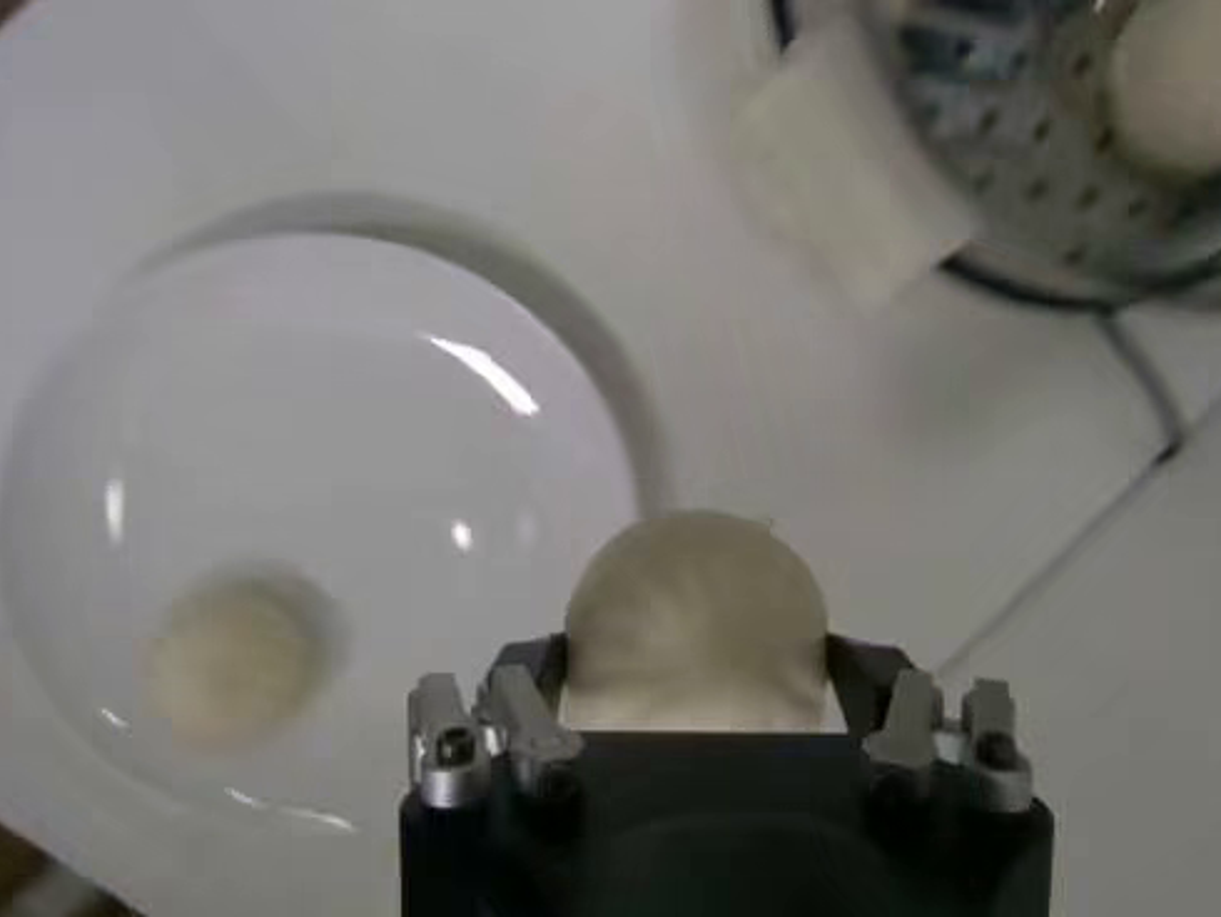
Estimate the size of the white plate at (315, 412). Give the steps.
Real size ≈ 32.7 cm
Edge pixels: (94, 744), (487, 283)
Apparent size = √((487 − 94)² + (744 − 283)²) = 606 px
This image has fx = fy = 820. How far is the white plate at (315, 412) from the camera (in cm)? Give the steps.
Distance from the camera = focal length × real size / apparent size = 820 × 32.7 / 606 = 44.2 cm
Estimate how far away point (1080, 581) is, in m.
0.555
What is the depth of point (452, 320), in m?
0.423
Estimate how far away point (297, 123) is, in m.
0.402
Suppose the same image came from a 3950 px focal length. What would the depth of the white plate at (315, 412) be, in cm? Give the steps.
Distance from the camera = focal length × real size / apparent size = 3950 × 32.7 / 606 = 213.1 cm
